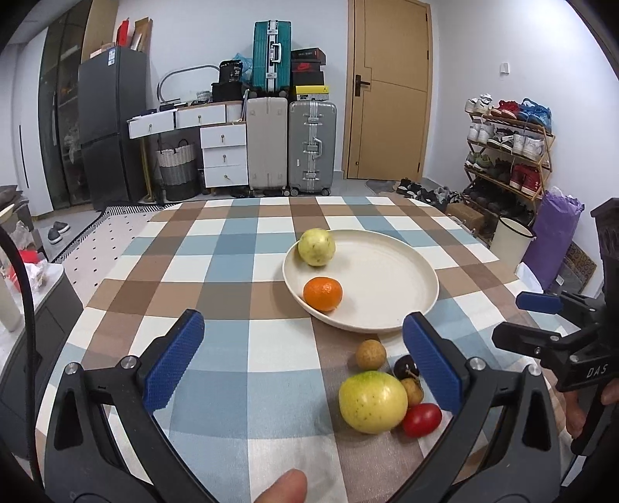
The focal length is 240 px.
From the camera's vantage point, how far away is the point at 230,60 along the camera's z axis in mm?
1804

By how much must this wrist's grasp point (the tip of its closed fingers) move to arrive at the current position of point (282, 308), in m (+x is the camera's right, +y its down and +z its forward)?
(-0.029, 0.057, 0.193)

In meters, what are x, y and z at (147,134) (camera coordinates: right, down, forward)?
(-1.425, -0.996, 1.672)

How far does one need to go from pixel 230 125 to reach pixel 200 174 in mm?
643

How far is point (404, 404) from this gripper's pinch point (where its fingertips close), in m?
0.145

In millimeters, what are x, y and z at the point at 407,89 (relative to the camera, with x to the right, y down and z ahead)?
(1305, -1912, 2310)

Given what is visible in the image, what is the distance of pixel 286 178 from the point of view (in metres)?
2.142

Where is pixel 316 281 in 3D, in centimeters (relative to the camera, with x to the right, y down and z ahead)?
(1.7, 5.0, 30.5)

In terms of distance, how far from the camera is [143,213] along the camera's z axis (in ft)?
6.288

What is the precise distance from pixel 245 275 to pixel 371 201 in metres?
0.452

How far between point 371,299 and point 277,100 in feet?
6.343

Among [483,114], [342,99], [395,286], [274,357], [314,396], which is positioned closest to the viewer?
[314,396]

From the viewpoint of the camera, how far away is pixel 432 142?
2674 mm

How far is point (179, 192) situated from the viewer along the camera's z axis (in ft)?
6.985

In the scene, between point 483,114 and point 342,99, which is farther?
point 342,99

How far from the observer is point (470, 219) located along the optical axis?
59.80 inches

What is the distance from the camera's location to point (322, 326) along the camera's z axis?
0.297 metres

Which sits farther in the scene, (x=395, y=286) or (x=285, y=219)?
(x=285, y=219)

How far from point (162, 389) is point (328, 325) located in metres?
0.255

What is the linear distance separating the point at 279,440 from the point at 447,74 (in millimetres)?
3466

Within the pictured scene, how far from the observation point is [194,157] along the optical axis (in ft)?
6.770

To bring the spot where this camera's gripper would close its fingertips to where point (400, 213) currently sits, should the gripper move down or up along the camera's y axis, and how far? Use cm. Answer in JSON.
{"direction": "up", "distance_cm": 11.4}

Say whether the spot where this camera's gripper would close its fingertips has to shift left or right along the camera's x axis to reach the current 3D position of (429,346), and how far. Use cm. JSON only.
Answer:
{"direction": "right", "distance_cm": 5.3}

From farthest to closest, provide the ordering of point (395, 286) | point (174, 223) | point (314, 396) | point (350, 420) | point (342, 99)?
point (342, 99)
point (174, 223)
point (395, 286)
point (314, 396)
point (350, 420)

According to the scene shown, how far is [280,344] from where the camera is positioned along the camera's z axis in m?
0.269

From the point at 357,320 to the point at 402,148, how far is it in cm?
302.5

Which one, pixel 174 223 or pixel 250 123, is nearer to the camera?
pixel 174 223
